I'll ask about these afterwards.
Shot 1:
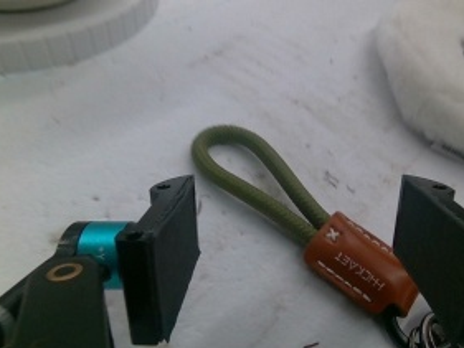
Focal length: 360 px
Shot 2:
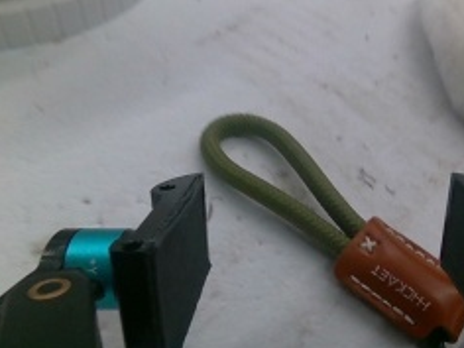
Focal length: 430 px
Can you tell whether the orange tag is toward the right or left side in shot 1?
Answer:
right
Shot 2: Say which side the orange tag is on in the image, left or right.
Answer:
right
